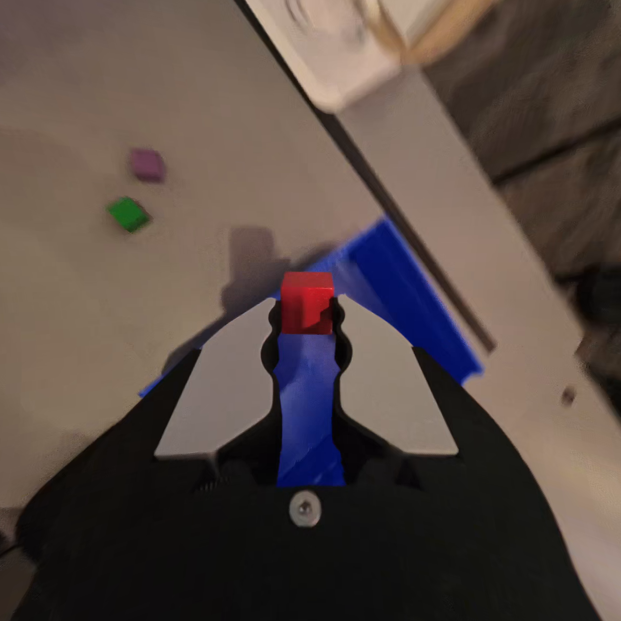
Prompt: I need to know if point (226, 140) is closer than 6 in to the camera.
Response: No

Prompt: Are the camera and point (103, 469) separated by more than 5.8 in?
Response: No

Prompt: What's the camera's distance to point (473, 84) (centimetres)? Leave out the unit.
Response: 131.2

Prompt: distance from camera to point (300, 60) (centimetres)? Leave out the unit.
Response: 35.9

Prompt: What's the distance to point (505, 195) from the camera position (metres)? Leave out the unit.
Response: 1.352

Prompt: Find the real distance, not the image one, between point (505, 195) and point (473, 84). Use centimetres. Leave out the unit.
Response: 52.7

